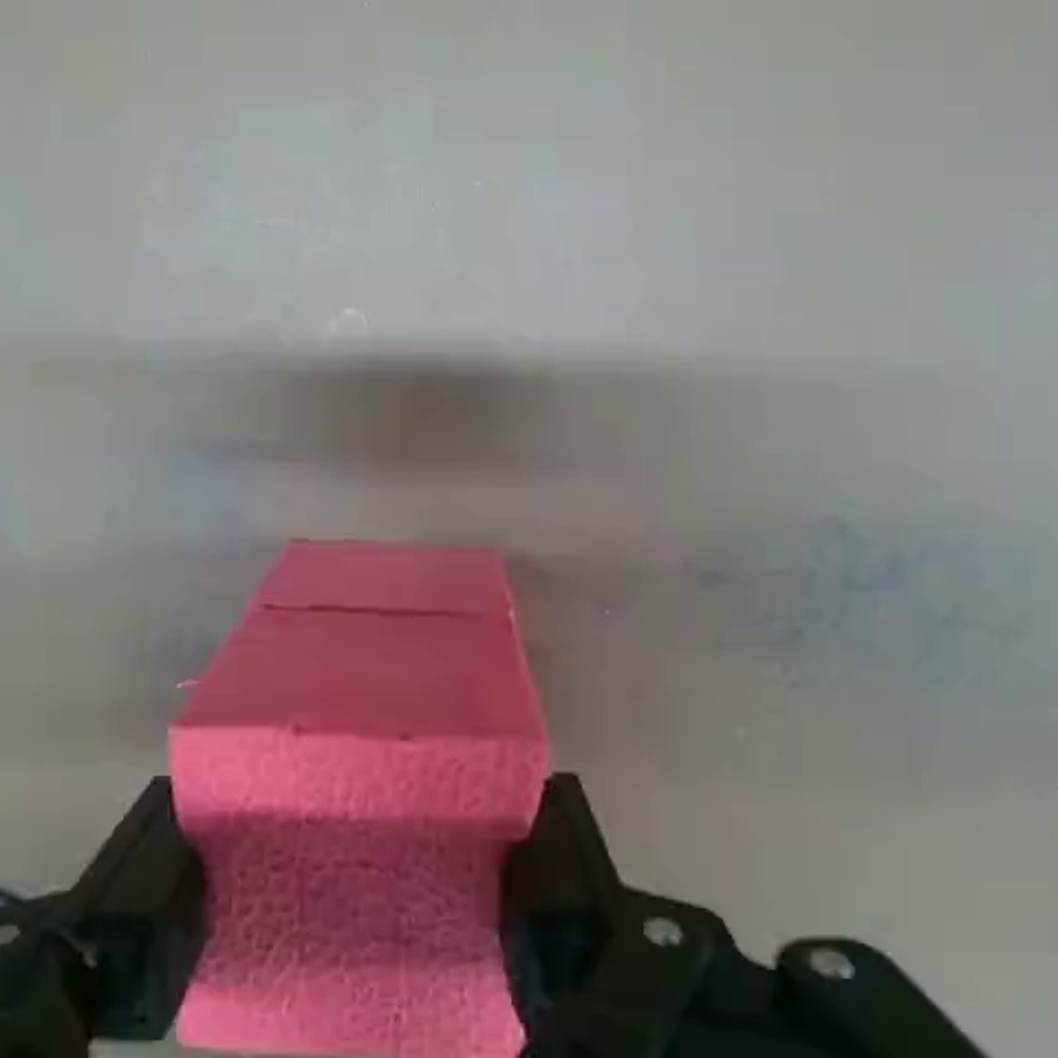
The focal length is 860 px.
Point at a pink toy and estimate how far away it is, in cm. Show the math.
Pixel: (358, 748)
Edges: (175, 793), (536, 804)
Size in the image = √((536 - 175)² + (804 - 793)²) = 361 px
Actual size ≈ 5.2 cm
Distance = focal length · actual size / size in the image = 860 · 5.2 / 361 = 12.4 cm
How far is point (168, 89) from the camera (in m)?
0.22
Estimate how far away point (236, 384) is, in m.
0.24
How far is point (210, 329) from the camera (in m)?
0.24
